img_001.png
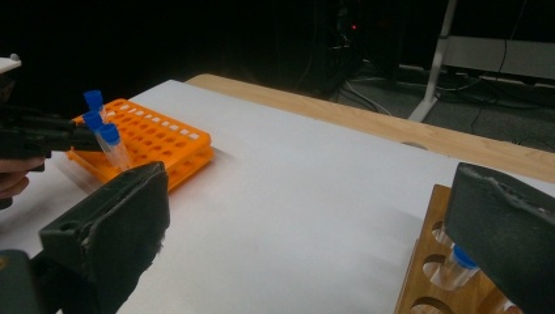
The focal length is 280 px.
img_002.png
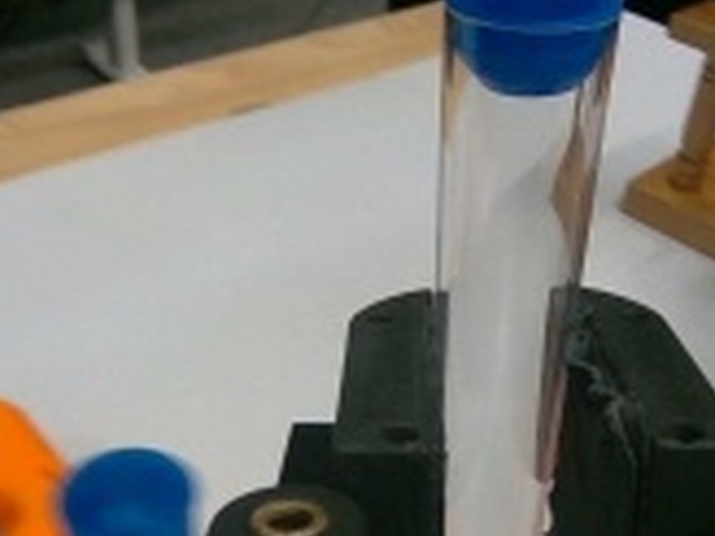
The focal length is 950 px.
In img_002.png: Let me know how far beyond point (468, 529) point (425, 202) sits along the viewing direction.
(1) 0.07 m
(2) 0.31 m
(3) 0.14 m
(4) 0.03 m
(2)

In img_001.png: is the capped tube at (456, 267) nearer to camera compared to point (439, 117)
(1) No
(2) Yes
(2)

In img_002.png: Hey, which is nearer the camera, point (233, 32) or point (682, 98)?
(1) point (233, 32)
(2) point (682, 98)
(2)

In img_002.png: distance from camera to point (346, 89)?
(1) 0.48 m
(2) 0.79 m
(1)

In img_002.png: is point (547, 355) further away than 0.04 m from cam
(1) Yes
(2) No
(1)

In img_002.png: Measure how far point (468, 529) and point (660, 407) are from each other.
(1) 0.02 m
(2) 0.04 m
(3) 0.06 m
(1)

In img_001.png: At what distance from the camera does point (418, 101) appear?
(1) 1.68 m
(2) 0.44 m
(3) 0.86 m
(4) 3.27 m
(1)

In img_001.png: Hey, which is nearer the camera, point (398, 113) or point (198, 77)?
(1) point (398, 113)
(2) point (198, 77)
(2)

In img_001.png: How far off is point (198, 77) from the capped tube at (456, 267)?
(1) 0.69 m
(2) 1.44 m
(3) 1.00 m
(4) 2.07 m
(1)

